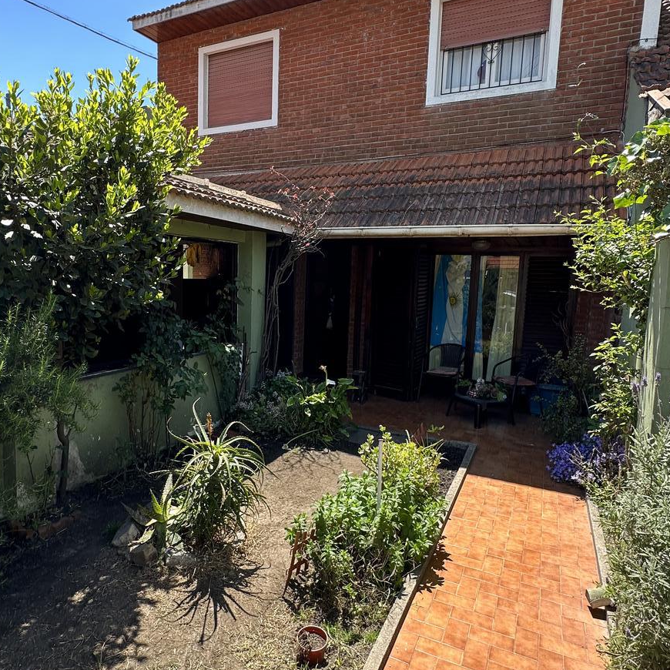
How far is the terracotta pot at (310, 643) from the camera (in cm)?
323.6
